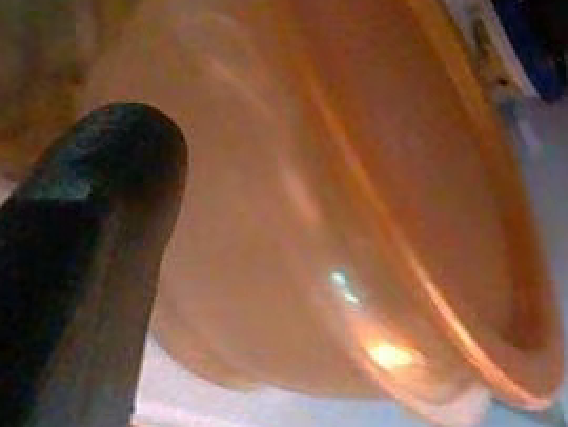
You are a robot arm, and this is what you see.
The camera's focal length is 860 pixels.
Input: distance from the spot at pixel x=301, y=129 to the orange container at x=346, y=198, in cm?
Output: 1.4
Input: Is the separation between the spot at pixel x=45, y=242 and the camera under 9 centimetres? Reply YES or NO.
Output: YES
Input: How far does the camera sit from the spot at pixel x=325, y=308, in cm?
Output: 14.9
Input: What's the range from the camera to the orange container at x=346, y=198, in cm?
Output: 14.2
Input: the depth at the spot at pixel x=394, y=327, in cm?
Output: 15.2
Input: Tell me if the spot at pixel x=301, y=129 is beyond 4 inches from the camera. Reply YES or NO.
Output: YES
